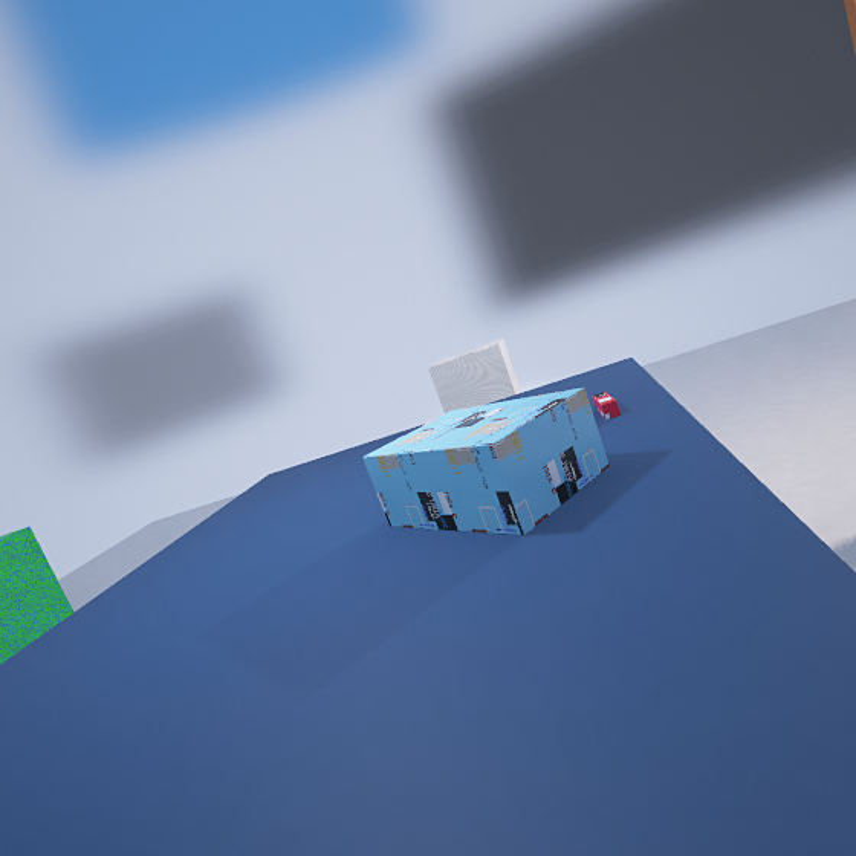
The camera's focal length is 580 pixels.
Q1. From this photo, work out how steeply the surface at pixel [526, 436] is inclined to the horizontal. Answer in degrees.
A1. 89

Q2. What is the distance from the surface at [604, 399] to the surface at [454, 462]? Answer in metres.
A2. 0.314

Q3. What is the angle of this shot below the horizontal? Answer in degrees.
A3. 10

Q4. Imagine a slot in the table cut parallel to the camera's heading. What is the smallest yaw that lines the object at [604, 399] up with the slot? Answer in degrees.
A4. 10

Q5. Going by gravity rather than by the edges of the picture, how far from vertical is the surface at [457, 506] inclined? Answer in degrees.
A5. 0

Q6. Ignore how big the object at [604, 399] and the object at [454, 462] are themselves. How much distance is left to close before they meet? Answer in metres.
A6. 0.147

